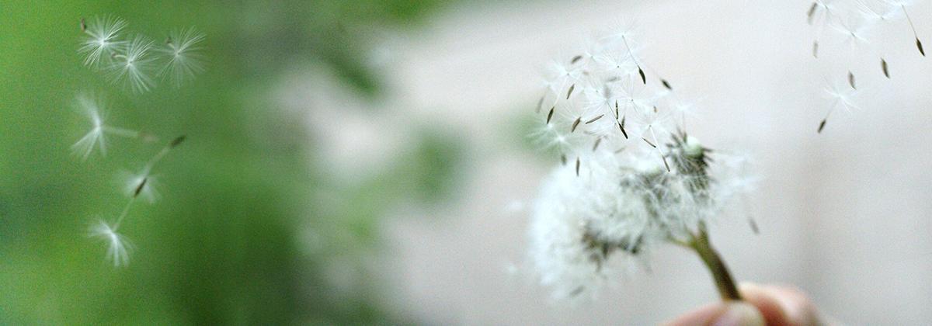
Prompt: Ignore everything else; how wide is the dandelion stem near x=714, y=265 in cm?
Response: 0.3

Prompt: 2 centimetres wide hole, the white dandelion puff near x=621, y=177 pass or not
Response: no

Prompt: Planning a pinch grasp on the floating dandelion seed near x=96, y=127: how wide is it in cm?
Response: 1.2

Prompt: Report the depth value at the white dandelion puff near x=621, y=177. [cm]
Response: 19.2

